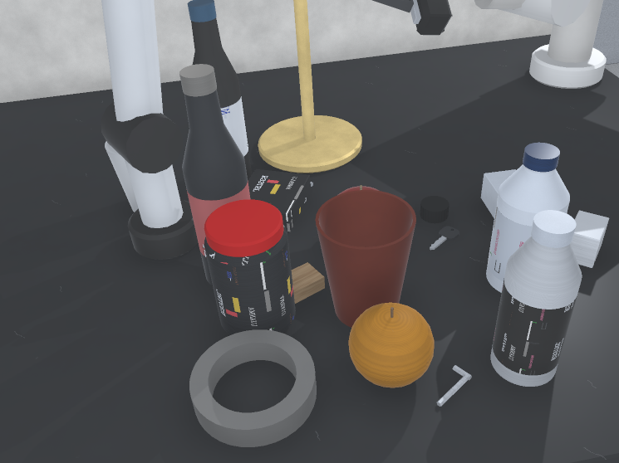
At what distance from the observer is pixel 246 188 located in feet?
1.972

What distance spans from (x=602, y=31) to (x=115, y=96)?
93.13 inches

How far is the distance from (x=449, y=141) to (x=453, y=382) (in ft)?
1.410

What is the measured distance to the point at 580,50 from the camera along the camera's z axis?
96.3 cm

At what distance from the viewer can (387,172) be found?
81.7 cm

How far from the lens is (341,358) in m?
0.567

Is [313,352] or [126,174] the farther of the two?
[126,174]

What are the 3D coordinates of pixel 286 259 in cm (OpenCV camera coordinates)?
(-2.1, 2.5, 55.4)

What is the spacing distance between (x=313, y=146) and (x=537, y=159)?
1.231 feet

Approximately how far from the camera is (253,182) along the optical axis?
30.24 inches

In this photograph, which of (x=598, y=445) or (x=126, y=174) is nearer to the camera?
(x=598, y=445)

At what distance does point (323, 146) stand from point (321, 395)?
0.411m

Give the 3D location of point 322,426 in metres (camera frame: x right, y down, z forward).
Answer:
(0.011, 0.162, 0.511)

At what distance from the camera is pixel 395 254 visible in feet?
1.739

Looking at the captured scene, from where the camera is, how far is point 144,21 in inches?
22.29

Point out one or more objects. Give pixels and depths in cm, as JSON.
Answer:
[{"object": "block", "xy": [588, 237], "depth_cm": 62.6}, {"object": "jar", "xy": [250, 266], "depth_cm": 52.8}, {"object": "bottle", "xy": [537, 302], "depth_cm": 47.2}]

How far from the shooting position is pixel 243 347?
55.9 cm

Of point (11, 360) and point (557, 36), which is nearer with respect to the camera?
point (11, 360)
